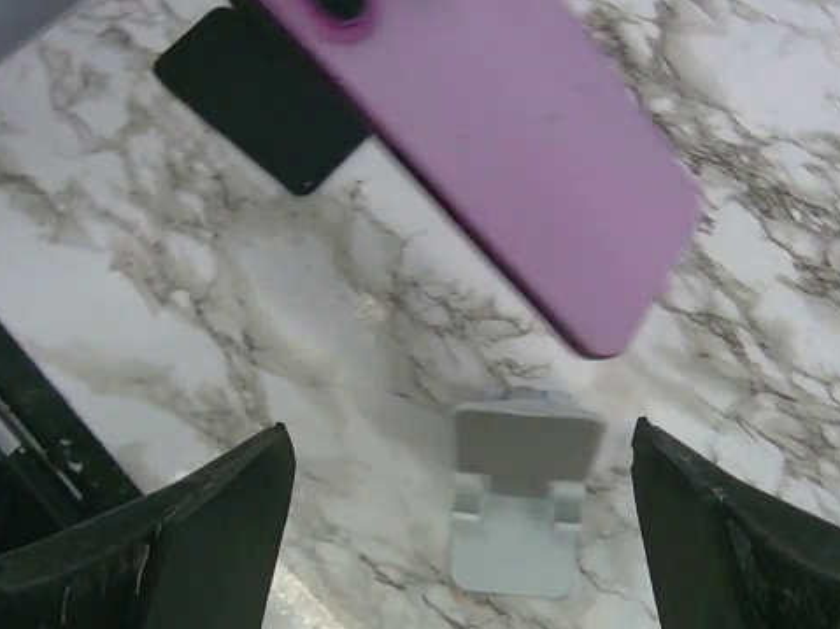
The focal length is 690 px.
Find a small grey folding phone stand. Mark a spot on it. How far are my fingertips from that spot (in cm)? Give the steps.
Where the fingertips would meet: at (460, 443), depth ≈ 14.9 cm
Small grey folding phone stand: at (525, 445), depth ≈ 29.3 cm
Forward = object depth - fingertip depth = 29.3 - 14.9 = 14.4 cm
Right of the fingertips ≈ 2.2 cm
Down from the fingertips ≈ 2.0 cm
Total distance = sqrt(forward^2 + right^2 + down^2) = sqrt(14.4^2 + 2.2^2 + 2.0^2) = 14.7 cm
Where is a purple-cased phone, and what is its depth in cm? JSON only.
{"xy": [467, 60], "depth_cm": 16.6}
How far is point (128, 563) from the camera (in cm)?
8.5
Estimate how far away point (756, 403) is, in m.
0.396
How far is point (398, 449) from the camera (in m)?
0.393
